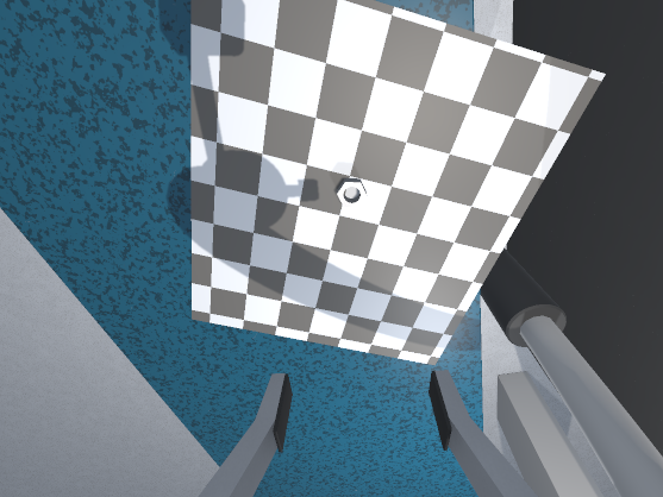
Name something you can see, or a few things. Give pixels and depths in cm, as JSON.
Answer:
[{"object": "nut", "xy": [351, 201], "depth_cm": 38.3}]

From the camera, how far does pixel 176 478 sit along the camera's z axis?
2215mm

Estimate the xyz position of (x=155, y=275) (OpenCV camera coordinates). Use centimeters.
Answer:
(-26.4, 4.2, 46.8)

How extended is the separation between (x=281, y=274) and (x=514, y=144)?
0.35m

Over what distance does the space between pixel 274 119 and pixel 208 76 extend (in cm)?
7.8

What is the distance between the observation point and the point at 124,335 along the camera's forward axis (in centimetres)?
53.4

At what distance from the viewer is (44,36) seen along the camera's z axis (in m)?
0.33

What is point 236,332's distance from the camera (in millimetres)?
518

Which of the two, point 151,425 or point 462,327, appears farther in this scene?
point 151,425

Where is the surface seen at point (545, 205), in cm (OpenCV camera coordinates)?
(62.5, -12.5, 86.0)

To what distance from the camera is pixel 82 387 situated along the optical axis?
1.74 metres

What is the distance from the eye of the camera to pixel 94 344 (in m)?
1.57

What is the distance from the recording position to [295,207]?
1.323 feet

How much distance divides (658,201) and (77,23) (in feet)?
2.83

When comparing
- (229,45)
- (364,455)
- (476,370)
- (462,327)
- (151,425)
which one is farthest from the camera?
(151,425)

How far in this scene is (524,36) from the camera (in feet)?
2.67

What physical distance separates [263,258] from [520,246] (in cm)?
100.1

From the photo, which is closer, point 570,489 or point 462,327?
point 462,327
